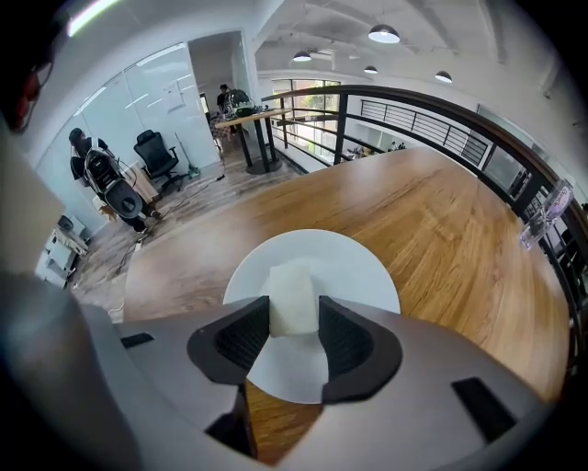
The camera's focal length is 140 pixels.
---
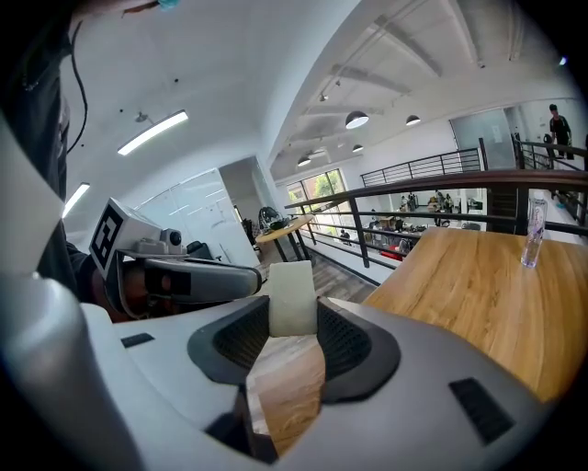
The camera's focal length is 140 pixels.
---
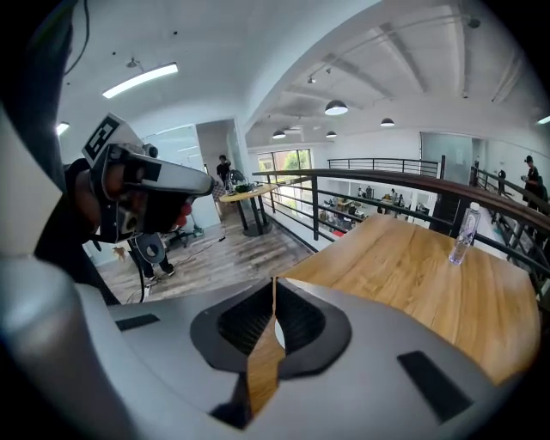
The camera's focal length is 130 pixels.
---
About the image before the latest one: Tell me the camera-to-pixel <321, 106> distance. about 313.8 cm
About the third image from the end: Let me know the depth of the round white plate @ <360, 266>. about 12.0 cm
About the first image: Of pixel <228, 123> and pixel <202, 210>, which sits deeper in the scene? pixel <202, 210>
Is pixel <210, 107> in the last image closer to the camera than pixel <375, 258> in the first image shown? no
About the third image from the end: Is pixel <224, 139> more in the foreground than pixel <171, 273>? no
